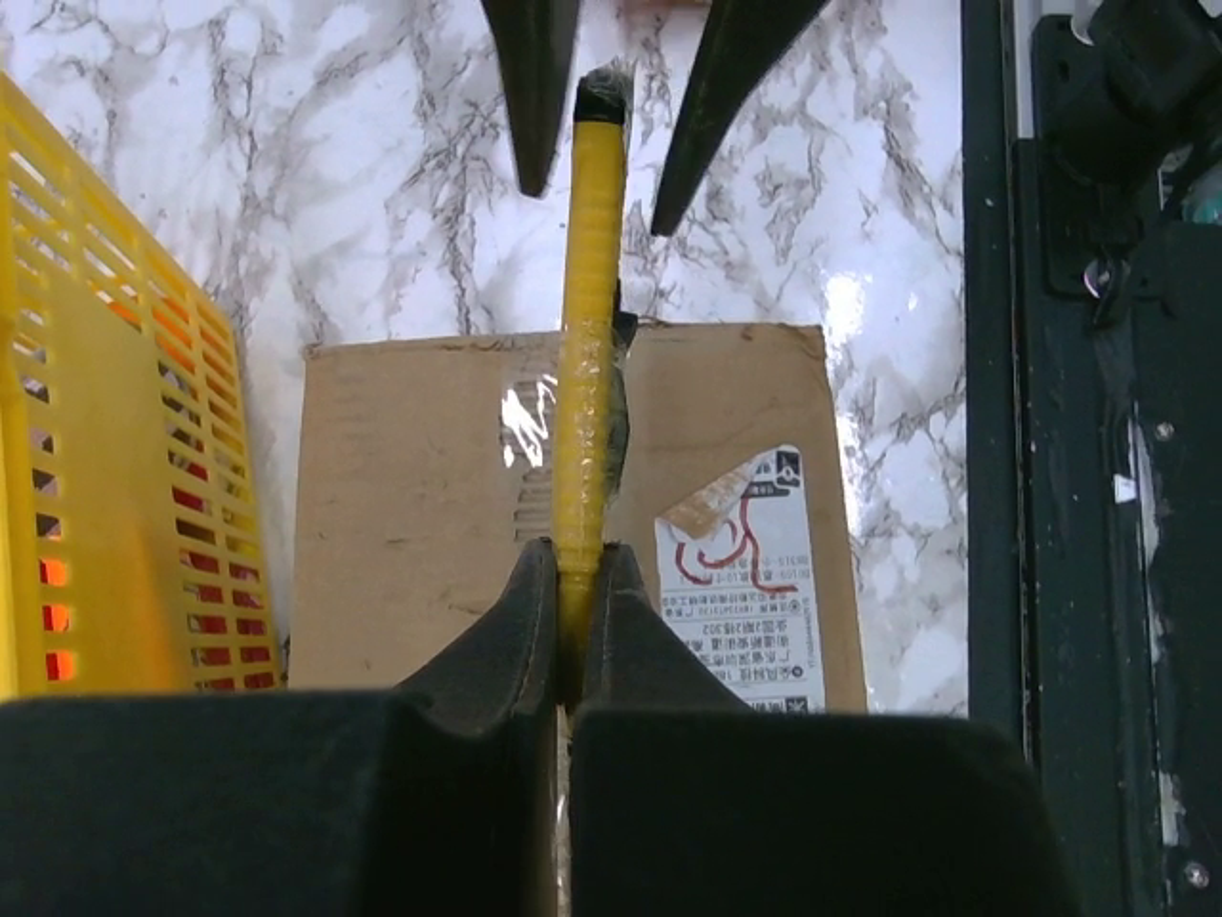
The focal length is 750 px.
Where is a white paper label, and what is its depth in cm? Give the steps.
Location: (736, 583)
Opposite edges: (661, 590), (811, 577)
Apparent span = sqrt((811 - 661)^2 + (590 - 577)^2) = 151 px
Physical span ≈ 4.9 cm
Distance from the camera = focal length * physical span / apparent span = 750 * 4.9 / 151 = 24.3 cm
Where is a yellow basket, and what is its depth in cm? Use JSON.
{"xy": [134, 583], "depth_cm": 29.0}
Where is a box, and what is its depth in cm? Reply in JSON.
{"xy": [426, 434], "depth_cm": 25.7}
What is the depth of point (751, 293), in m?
0.465
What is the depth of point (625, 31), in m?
0.508
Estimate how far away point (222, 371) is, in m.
0.426
